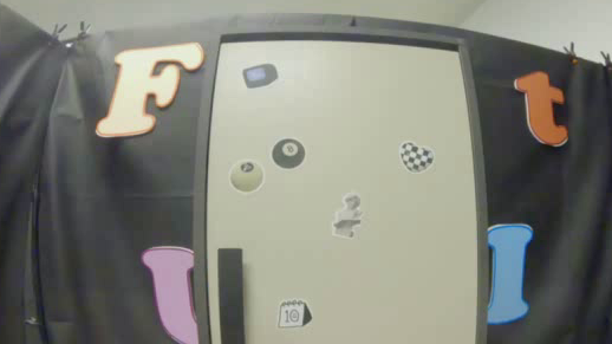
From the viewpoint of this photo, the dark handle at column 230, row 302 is 36.7 centimeters away.
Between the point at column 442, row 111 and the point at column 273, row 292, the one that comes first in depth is the point at column 273, row 292.
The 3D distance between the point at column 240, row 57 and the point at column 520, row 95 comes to 82.8 centimeters.
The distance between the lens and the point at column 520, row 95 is 95.1 centimeters.
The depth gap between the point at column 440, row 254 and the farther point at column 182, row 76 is 51.7 centimeters.
